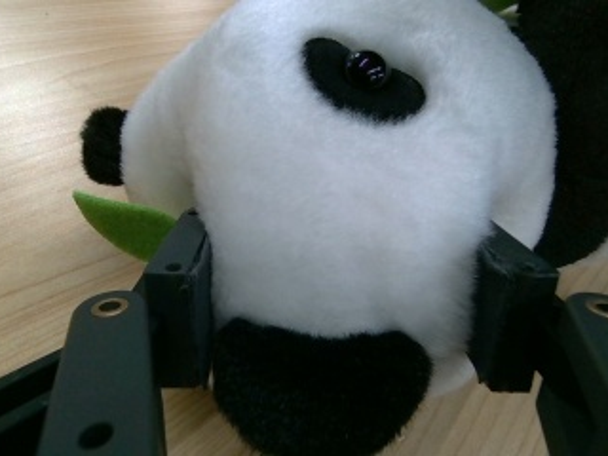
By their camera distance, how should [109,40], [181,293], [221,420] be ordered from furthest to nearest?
[109,40] > [221,420] > [181,293]

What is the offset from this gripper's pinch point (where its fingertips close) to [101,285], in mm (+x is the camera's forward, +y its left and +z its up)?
(34, 79, -19)

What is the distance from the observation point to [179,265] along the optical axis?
73 mm

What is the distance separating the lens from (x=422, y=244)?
91mm

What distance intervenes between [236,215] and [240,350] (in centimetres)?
2.9

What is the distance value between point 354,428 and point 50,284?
0.117m

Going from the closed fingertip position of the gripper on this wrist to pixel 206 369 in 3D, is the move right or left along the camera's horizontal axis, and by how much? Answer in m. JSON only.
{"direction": "left", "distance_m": 0.025}

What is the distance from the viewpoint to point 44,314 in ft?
0.440

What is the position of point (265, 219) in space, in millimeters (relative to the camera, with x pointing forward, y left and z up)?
(90, 9, 2)

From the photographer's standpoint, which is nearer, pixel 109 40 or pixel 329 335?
pixel 329 335

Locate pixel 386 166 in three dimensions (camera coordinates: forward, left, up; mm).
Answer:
(90, -18, 13)

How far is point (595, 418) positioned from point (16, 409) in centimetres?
8.1

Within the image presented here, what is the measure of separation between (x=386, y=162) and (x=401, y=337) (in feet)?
0.127

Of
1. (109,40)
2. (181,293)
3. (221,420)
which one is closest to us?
(181,293)

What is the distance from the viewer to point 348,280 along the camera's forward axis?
0.296 ft

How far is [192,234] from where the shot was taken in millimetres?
85

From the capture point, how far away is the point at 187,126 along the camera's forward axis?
3.90 inches

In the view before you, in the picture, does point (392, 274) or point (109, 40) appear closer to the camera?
point (392, 274)

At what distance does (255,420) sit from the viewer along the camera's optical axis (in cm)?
8.2

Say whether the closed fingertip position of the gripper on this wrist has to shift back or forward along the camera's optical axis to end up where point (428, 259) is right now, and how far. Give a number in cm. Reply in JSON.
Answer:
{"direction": "back", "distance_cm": 2.2}

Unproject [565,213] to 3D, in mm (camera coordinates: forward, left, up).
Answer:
(126, -78, 4)

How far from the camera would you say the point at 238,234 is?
9.1cm

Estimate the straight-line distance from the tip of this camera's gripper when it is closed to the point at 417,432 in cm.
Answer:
8.3

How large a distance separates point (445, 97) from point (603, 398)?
0.068 meters

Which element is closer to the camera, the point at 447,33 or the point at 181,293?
the point at 181,293

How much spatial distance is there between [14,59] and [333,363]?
0.795 ft

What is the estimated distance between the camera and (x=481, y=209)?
89 millimetres
